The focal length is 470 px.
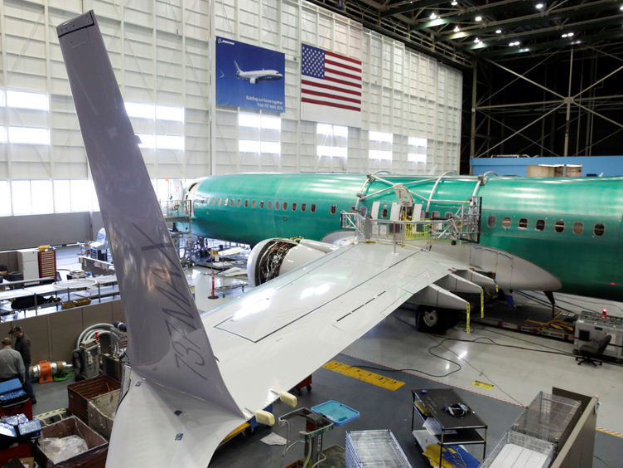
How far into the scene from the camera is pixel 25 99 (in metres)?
23.2

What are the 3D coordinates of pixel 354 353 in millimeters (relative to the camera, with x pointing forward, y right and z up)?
(12522, 1123, -3137)

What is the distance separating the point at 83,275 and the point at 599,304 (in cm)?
1881

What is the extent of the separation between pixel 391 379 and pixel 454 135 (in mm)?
46468

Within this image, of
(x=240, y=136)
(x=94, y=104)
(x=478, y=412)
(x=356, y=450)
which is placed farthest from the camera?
(x=240, y=136)

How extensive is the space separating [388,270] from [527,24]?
128 ft

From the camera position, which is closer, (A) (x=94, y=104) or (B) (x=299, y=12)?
(A) (x=94, y=104)

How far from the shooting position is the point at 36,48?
23241mm

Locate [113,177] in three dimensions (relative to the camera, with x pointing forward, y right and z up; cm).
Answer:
(372, -156, 44)

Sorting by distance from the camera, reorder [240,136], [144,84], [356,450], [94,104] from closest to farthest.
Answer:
[94,104] < [356,450] < [144,84] < [240,136]

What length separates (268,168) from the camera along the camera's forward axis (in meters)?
33.7

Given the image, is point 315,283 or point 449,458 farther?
point 315,283

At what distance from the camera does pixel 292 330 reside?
22.9ft

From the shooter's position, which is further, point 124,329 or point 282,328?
point 124,329

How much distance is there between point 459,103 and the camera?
175 ft

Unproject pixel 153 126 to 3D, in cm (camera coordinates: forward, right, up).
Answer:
(2745, -918, 623)

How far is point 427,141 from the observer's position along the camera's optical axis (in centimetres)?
4893

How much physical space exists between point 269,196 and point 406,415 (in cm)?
1323

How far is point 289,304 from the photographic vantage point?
8.07m

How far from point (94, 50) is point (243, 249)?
63.3 ft

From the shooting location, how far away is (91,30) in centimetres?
342

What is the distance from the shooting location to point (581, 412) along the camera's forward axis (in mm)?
5968

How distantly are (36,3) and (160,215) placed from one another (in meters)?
25.2
